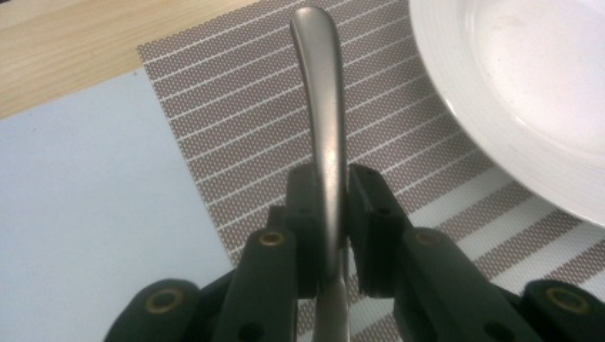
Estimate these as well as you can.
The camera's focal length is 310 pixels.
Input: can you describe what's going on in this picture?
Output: a black gripper is holding a shiny metal utensil handle over a table setting. below it there's a brown and white striped placemat with part of a white plate on the right. a plain pale surface and some light wood show on the left.
Input: How far does the camera sit from the striped mat @ [236, 121]?
Output: around 16.3 centimeters
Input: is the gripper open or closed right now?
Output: it's closed around a metal handle.
Input: Measure how far the striped mat @ [236, 121] and point [574, 136] are from each other.
Output: around 17.9 centimeters
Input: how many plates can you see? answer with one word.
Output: one
